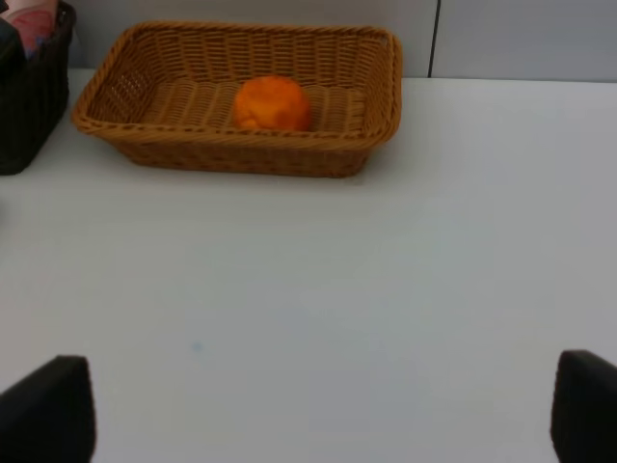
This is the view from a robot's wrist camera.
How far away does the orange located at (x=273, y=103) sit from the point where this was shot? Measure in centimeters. 53.2 centimeters
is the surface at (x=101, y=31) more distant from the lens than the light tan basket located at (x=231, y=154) yes
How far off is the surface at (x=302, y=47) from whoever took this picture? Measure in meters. 0.624 meters
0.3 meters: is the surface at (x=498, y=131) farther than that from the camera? yes
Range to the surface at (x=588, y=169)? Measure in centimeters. 56.4 centimeters
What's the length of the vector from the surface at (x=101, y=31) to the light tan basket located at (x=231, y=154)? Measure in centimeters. 26.3 centimeters
